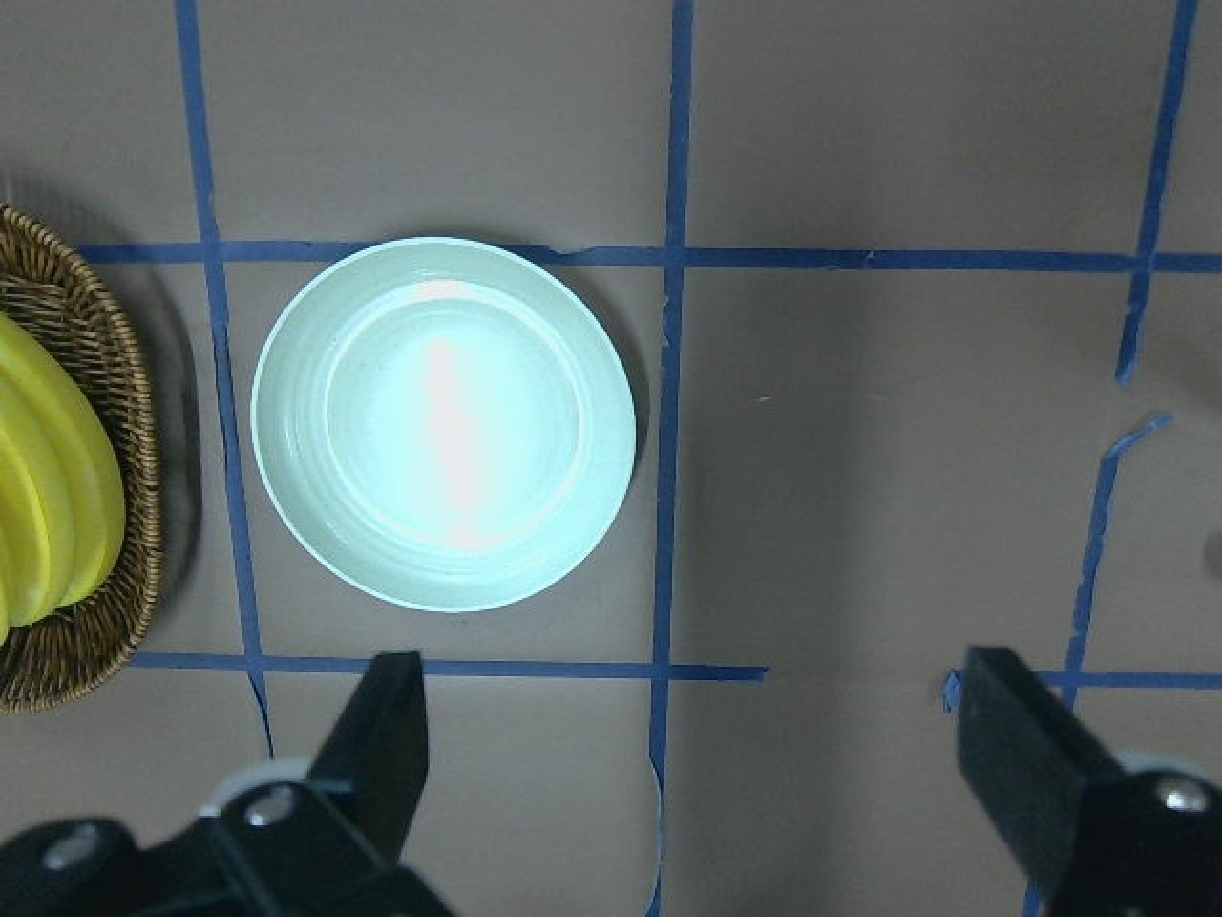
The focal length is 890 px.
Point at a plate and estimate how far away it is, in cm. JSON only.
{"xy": [443, 428], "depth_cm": 47.6}
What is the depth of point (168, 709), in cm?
53.2
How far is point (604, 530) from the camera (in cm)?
47.3
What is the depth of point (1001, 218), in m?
0.45
